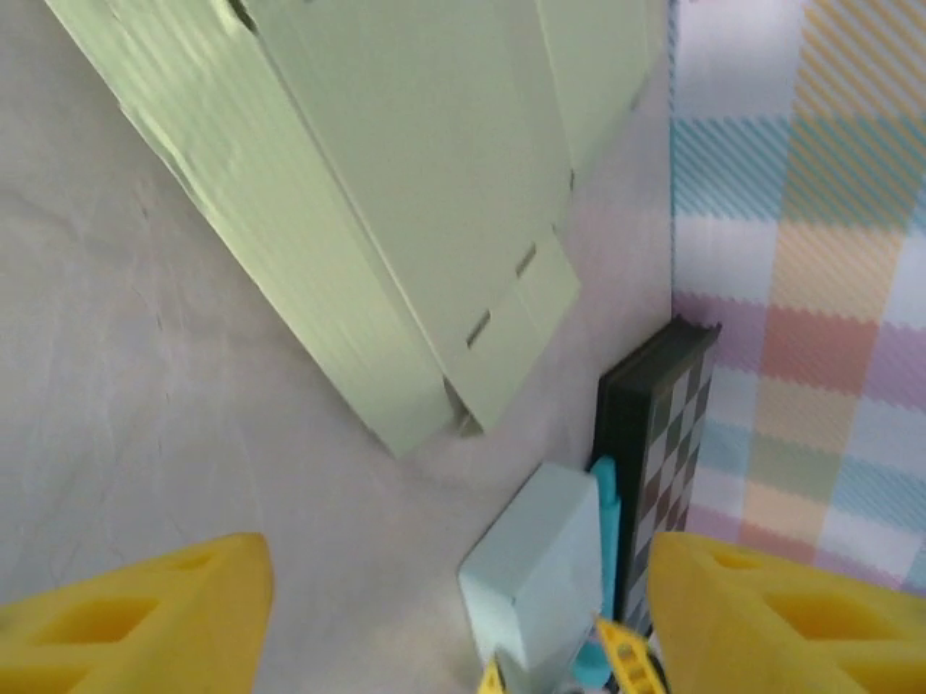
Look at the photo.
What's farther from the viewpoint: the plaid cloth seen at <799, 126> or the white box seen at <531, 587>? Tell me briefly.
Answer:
The plaid cloth is further.
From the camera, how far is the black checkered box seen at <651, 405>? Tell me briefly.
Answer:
About 0.438 m from the camera.
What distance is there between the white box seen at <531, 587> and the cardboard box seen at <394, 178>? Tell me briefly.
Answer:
Best guess: 0.254 m.
